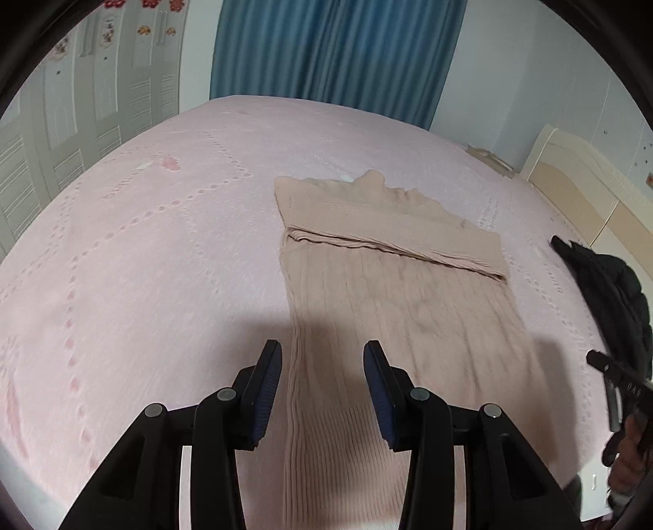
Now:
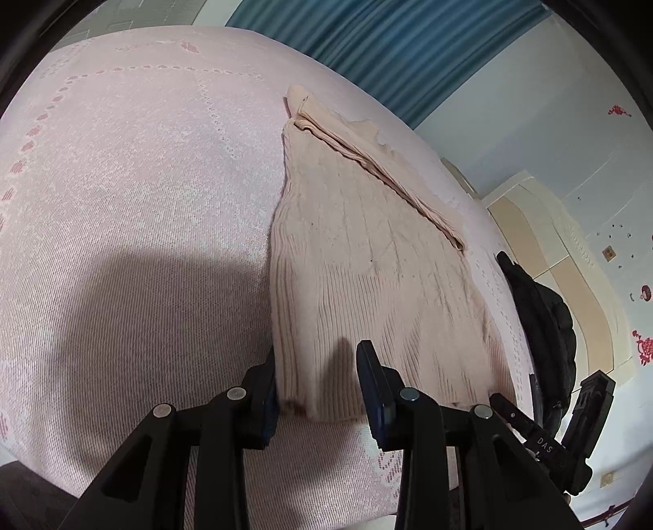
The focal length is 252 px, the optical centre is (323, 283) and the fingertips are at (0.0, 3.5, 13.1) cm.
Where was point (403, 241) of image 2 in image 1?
[424, 334]
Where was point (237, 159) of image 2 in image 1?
[240, 327]
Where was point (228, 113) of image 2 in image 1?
[221, 259]
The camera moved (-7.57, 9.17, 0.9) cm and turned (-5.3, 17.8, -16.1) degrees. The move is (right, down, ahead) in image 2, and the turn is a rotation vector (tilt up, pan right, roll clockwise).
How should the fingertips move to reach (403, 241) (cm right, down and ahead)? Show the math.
Same point in image 1: (424, 334)
Lens distortion: too large to triangulate
Depth by eye ≈ 26.0 cm
Right of the camera ≈ 8.7 cm
Down from the camera ≈ -4.5 cm
Offset = (right, down, depth) - fingertips = (8.7, -4.5, 26.0) - (0.0, 3.5, 13.1) = (8.7, -8.0, 12.9) cm
Between the fingers? no
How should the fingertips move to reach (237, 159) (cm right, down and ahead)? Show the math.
Same point in image 1: (240, 327)
Lens distortion: too large to triangulate
Depth by eye ≈ 18.0 cm
Right of the camera ≈ -7.0 cm
Down from the camera ≈ -10.2 cm
Offset = (right, down, depth) - fingertips = (-7.0, -10.2, 18.0) - (0.0, 3.5, 13.1) = (-7.0, -13.7, 4.9) cm
Between the fingers? no
